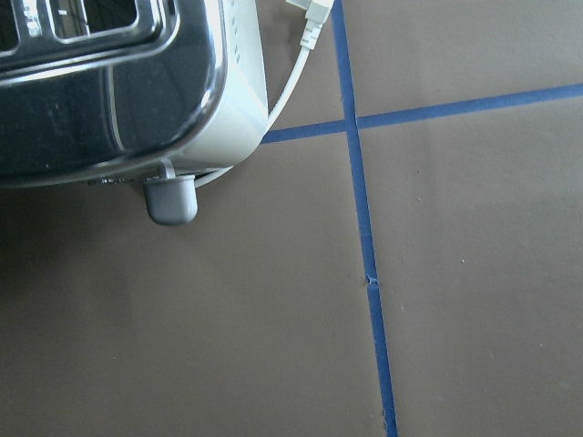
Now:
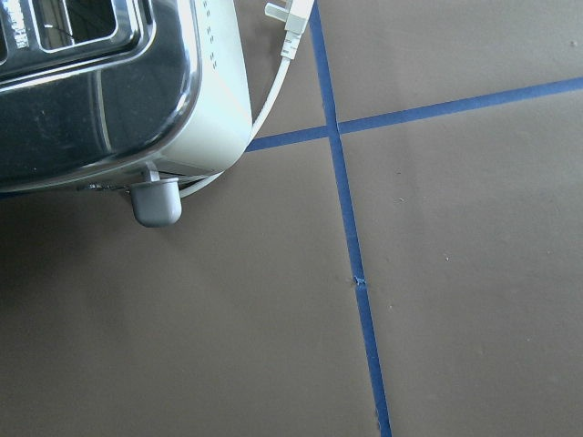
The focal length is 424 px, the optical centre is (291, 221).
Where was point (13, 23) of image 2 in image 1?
[25, 8]
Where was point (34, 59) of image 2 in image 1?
[47, 49]
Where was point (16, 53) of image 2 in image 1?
[29, 41]
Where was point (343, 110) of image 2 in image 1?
[363, 104]
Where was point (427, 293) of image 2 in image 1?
[441, 295]
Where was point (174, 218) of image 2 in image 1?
[190, 217]
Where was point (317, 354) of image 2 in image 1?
[326, 353]
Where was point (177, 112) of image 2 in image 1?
[200, 110]
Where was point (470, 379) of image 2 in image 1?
[479, 382]
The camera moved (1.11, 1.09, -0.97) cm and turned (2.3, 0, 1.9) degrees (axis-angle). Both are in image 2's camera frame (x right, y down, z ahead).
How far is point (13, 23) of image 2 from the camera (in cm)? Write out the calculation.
Same point in image 1: (25, 8)
Lens distortion: small
With the camera's turn undone = (25, 8) rotated by (-2.3, 0, -1.9) degrees = (23, 38)
Parallax in y = 38 - 23 = 15 px
Pixels from centre = 38 - 221 = -183 px
Depth = (focal length * move down - pixels from centre * move ahead) / parallax = (424 * 1.09 - (-183) * (-0.97)) / 15 = (462.16 - 177.51) / 15 = 284.65 / 15 = 19.0 cm
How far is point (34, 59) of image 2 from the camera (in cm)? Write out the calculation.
Same point in image 1: (47, 49)
Lens distortion: small
With the camera's turn undone = (47, 49) rotated by (-2.3, 0, -1.9) degrees = (45, 77)
Parallax in y = 77 - 59 = 18 px
Pixels from centre = 77 - 221 = -144 px
Depth = (focal length * move down - pixels from centre * move ahead) / parallax = (424 * 1.09 - (-144) * (-0.97)) / 18 = (462.16 - 139.68) / 18 = 322.48 / 18 = 17.9 cm
